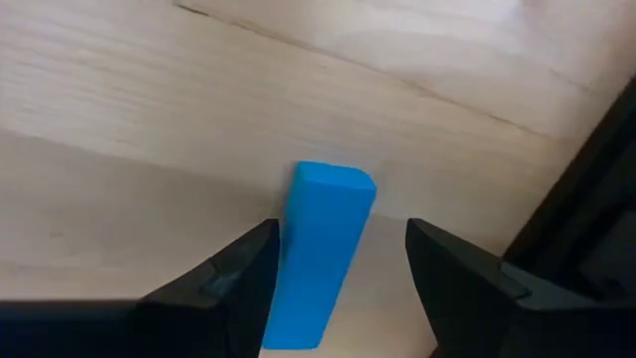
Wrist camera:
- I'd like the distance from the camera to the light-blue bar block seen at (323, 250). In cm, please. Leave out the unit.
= 11.0
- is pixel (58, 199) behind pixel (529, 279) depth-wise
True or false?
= true
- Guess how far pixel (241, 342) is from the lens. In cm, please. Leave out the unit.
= 6.7
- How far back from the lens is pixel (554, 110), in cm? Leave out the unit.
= 11.9
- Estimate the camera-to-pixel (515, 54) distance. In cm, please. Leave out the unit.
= 10.6
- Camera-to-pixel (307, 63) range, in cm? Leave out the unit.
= 9.6
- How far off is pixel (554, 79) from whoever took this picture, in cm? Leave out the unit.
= 11.3
